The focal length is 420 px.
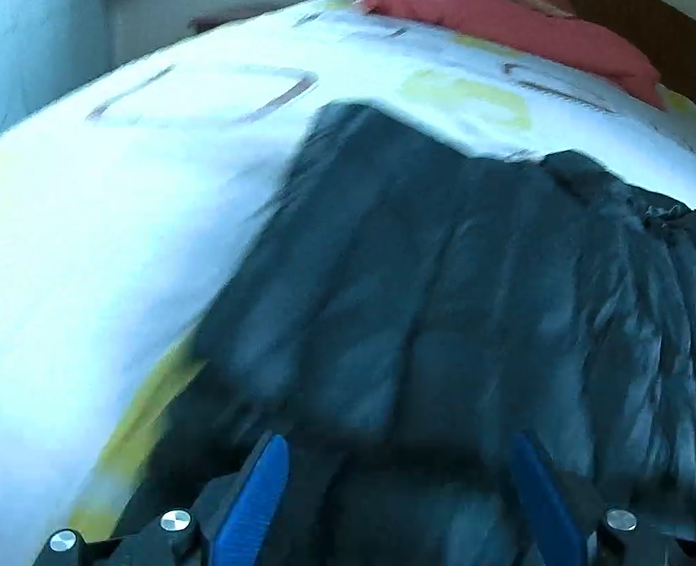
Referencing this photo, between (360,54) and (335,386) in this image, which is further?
(360,54)

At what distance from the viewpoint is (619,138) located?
49.2cm

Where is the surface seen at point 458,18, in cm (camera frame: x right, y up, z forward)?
(25.4, 69.4, 89.5)

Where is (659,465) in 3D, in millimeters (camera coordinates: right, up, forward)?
(120, -68, 117)

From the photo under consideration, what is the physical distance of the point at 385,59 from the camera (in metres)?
0.58

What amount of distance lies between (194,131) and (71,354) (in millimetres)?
237

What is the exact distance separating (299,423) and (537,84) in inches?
27.73

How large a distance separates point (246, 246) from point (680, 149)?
0.77 m

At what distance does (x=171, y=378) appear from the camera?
0.16 metres

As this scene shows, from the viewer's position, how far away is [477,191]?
0.23m

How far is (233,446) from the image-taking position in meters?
0.13

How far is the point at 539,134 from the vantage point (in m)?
0.43

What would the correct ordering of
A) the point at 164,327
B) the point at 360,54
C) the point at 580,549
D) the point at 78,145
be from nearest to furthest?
the point at 580,549
the point at 164,327
the point at 78,145
the point at 360,54

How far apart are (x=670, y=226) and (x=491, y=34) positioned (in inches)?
32.71

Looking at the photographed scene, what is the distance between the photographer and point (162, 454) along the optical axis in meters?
0.12

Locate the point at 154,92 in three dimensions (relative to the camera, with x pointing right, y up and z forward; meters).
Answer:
(-0.231, 0.229, 0.418)

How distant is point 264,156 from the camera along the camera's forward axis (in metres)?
0.31

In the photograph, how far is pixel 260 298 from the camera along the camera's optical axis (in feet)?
0.52

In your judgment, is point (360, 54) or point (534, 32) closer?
point (360, 54)

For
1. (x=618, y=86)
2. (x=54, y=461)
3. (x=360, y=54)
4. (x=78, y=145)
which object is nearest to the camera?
(x=54, y=461)

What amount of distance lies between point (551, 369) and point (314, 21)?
3.014 feet

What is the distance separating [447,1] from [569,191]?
0.93 m
